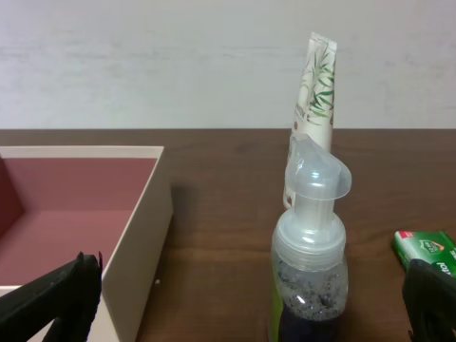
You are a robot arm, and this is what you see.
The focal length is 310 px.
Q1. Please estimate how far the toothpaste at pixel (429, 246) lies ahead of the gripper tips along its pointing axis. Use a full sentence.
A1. The remaining forward travel before the fingers are even with the toothpaste at pixel (429, 246) is 17.2 cm.

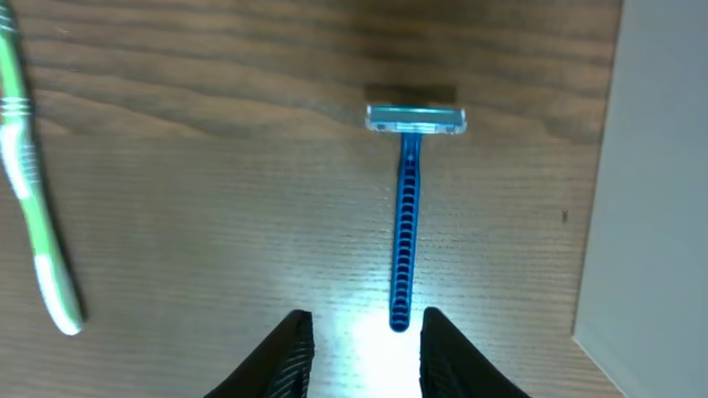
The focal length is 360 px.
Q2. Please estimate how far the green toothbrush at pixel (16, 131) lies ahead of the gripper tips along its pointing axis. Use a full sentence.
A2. The remaining forward travel before the fingers are even with the green toothbrush at pixel (16, 131) is 10.3 cm.

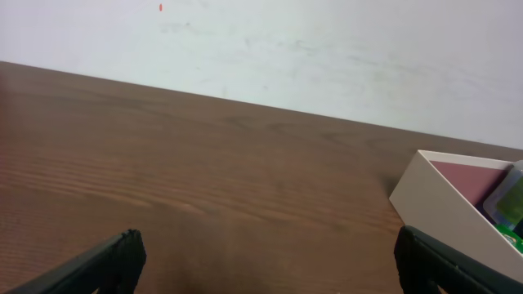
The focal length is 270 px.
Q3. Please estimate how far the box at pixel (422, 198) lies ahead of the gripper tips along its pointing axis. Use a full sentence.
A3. The remaining forward travel before the fingers are even with the box at pixel (422, 198) is 20.1 cm.

